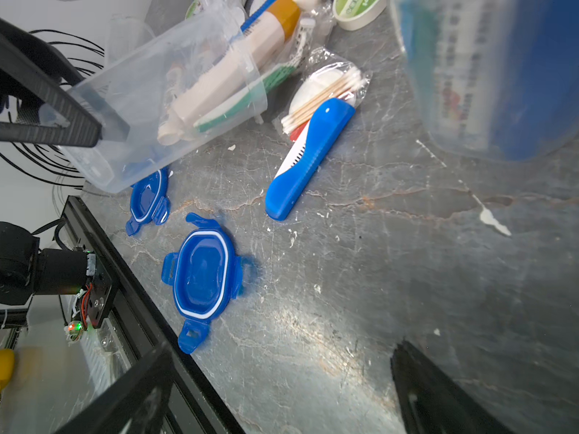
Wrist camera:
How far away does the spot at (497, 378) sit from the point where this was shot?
11.1 centimetres
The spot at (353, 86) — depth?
18.0 centimetres
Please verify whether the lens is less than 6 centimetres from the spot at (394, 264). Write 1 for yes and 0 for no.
0
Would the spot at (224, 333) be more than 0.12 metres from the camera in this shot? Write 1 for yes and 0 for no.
1
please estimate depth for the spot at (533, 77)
7.3 centimetres
